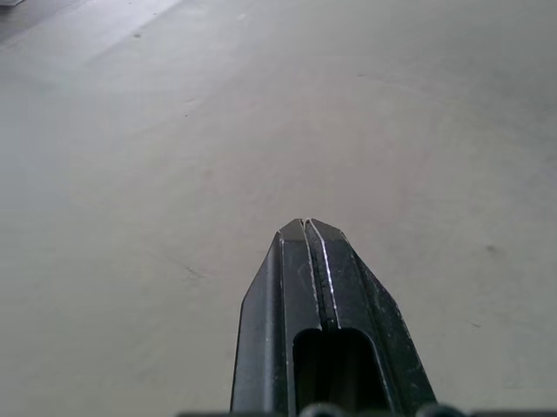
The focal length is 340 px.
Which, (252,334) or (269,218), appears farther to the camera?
(269,218)

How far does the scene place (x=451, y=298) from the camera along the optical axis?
12.5 cm

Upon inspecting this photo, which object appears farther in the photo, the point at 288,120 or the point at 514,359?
the point at 288,120

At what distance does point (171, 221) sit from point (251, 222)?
0.034m

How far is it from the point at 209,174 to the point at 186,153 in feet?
0.058

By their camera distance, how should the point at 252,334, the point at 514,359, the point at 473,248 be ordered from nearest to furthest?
the point at 252,334 < the point at 514,359 < the point at 473,248

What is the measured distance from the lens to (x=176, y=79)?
0.200 meters

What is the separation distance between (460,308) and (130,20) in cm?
26.6

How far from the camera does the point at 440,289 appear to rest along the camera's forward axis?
0.416 ft

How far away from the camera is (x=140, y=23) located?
0.773 feet

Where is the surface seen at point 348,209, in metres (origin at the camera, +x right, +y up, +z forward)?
(0.030, -0.001, 0.149)

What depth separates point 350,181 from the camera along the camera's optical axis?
159 millimetres

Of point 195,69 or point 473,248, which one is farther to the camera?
point 195,69

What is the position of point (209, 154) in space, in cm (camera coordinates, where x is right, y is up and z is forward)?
(-3.4, 2.6, 16.6)

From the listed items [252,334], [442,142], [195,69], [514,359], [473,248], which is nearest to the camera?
[252,334]

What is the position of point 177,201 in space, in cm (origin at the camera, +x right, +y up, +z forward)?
(-4.5, 0.3, 15.1)

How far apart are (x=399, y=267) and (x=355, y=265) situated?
67 millimetres

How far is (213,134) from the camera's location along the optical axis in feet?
0.573

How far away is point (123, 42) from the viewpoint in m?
0.221

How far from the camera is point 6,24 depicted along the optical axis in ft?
0.744

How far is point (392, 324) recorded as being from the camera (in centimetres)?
6.4

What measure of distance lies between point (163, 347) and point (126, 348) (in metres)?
0.012

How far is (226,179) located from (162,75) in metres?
0.092
